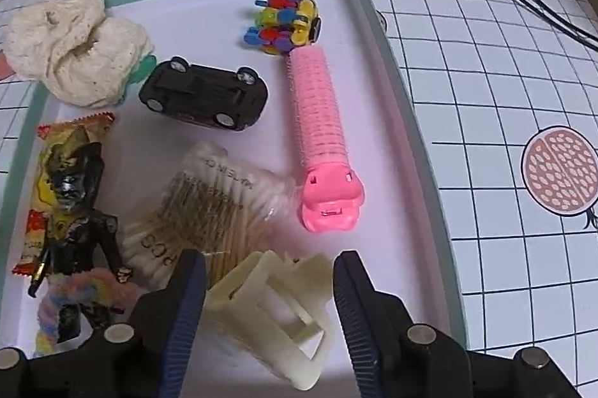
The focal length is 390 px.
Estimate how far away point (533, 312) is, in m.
0.16
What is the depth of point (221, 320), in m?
0.13
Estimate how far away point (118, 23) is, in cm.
24.5
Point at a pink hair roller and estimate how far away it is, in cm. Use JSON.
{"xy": [318, 122], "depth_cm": 19.6}
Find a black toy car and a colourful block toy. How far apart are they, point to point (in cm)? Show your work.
Black toy car: pixel (205, 94), depth ≈ 21.5 cm
Colourful block toy: pixel (285, 22), depth ≈ 22.8 cm
Difference in the image plane ≈ 6.6 cm
Depth difference = 22.8 − 21.5 = 1.3 cm
Distance = √(difference in the image plane² + depth difference²) = √(6.6² + 1.3²) = 6.7 cm
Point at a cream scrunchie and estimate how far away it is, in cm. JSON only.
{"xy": [79, 53], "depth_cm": 22.8}
